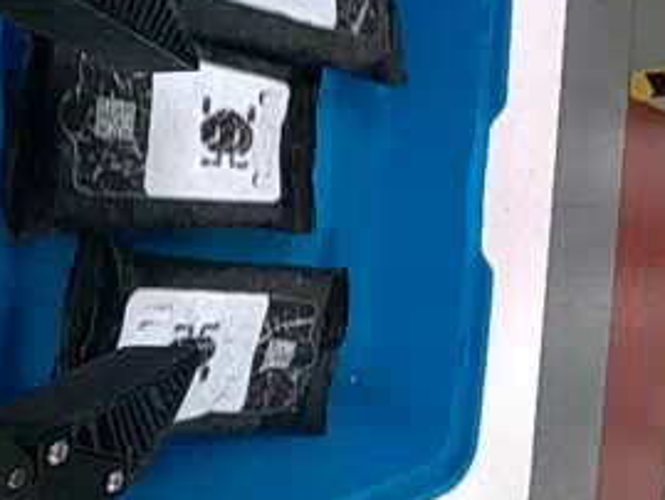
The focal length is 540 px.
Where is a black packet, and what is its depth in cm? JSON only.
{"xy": [263, 313], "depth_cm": 25.4}
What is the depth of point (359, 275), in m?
0.33
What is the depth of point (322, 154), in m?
0.32
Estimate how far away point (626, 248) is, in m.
2.33
